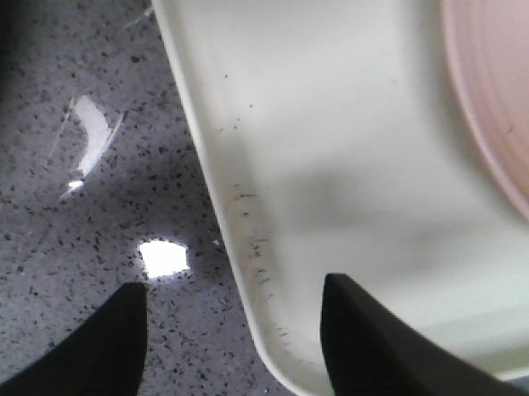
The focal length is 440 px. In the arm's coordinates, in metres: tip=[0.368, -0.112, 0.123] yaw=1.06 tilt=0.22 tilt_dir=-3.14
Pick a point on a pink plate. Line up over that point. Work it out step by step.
Pink plate: pixel (486, 31)
Where the gripper would land: (241, 261)
Gap right in the picture ~ 0.081 m
Gap up in the picture ~ 0.081 m
Picture right, in the arm's axes = (cos(yaw), sin(yaw)) = (cos(1.06), sin(1.06)) = (0.489, 0.872)
Picture up, in the arm's axes = (-sin(yaw), cos(yaw)) = (-0.872, 0.489)
Move = gap right * picture right + gap up * picture up = 0.081 * (0.489, 0.872) + 0.081 * (-0.872, 0.489) = (-0.031, 0.110) m
Target = tip + move = (0.368, -0.112) + (-0.031, 0.110) = (0.337, -0.002) m
Distance to move = sqrt((-0.031)**2 + 0.110**2) = 0.114 m
Lined up already (within 0.02 m)? 0.114 >= 0.02, so no
